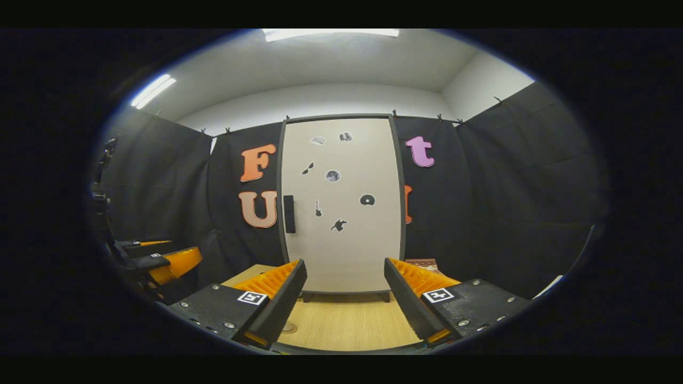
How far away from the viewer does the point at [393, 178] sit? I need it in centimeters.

50.2 centimeters

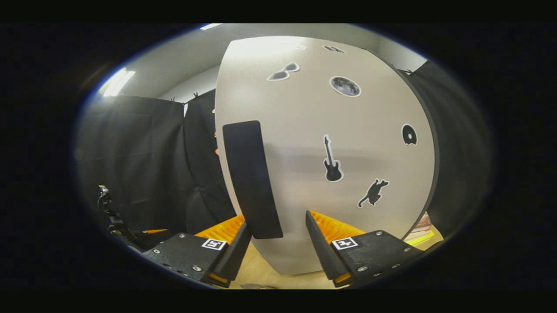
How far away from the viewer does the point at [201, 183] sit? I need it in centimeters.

99.7 centimeters

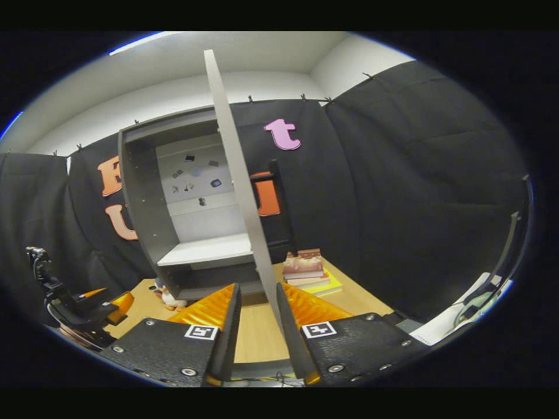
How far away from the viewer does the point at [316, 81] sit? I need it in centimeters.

160.9 centimeters

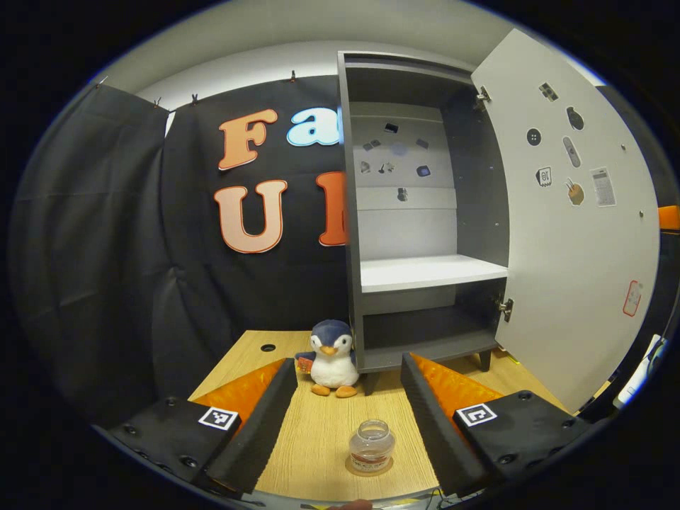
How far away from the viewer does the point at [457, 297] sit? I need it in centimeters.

67.1 centimeters

